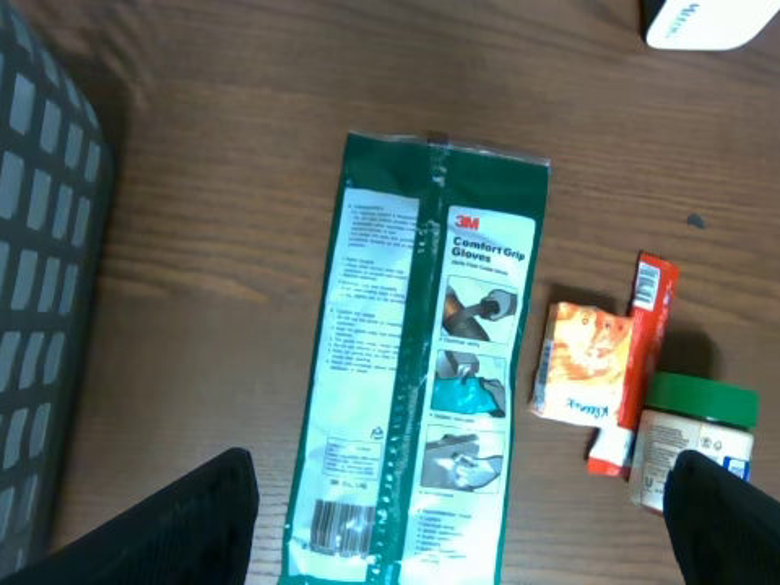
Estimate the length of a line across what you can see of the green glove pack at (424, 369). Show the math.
Real size ~ 12.7 cm
Edge pixels: (315, 356), (513, 381)
Apparent size = sqrt((513 - 315)**2 + (381 - 356)**2) = 200 px
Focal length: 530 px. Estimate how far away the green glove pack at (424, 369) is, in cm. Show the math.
Depth = focal length * real size / apparent size = 530 * 12.7 / 200 = 33.7 cm
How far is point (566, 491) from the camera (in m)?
0.35
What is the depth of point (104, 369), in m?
0.32
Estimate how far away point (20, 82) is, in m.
0.21
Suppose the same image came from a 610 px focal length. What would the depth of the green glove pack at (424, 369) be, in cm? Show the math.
Depth = focal length * real size / apparent size = 610 * 12.7 / 200 = 38.7 cm
